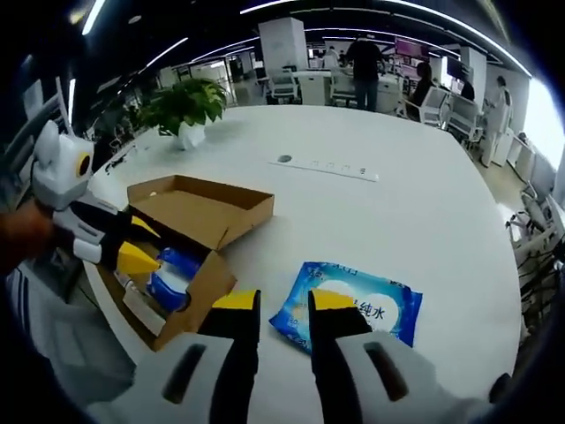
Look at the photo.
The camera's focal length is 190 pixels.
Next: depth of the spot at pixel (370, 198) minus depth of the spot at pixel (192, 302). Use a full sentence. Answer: The difference in camera distance, the spot at pixel (370, 198) minus the spot at pixel (192, 302), is 18.2 centimetres.
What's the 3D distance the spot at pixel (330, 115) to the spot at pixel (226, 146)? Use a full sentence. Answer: The 3D distance between the spot at pixel (330, 115) and the spot at pixel (226, 146) comes to 49.0 centimetres.
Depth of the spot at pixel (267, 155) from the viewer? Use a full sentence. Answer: The photo places the spot at pixel (267, 155) at a depth of 53.3 centimetres.
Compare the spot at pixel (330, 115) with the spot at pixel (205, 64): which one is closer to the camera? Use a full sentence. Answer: Of the two, the spot at pixel (330, 115) and the spot at pixel (205, 64), the one nearest the camera is the spot at pixel (330, 115).
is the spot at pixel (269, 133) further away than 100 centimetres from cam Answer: no
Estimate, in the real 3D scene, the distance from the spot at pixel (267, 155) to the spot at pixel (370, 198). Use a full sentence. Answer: From the spot at pixel (267, 155) to the spot at pixel (370, 198) it is 31.8 centimetres.
